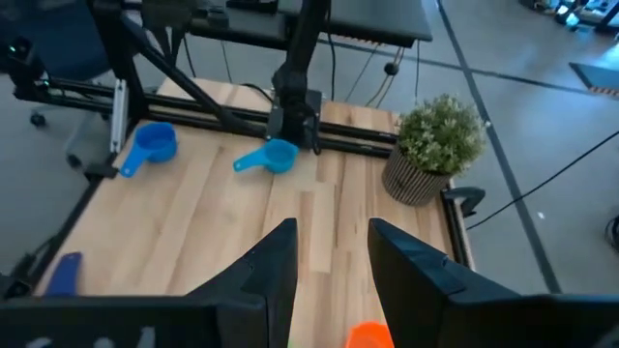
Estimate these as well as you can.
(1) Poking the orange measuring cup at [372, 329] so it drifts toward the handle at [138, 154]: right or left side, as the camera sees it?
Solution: right
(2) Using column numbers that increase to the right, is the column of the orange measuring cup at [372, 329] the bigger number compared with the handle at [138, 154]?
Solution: yes
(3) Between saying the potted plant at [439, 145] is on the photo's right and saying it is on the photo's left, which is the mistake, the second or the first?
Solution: the second
